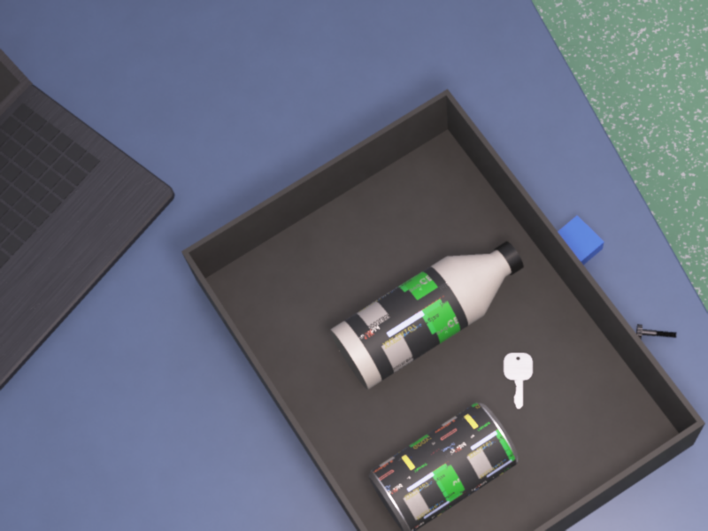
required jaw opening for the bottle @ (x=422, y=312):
0.2 ft.
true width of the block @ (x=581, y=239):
0.1 ft.
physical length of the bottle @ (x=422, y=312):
0.6 ft.
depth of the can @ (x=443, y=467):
4.1 ft.
